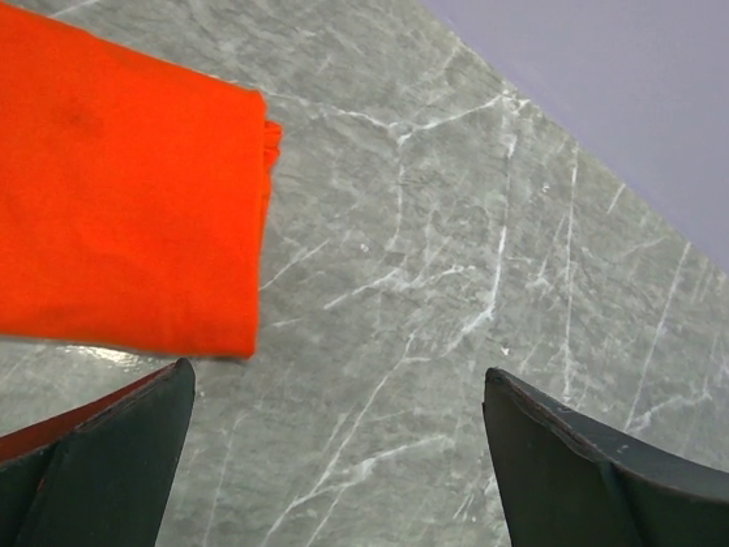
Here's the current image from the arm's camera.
Which side of the fingers is the orange shirt at pixel (85,183) on, and how far over?

6.3 inches to the left

What's the remaining forward stroke to the orange shirt at pixel (85,183)?

About 6.9 inches

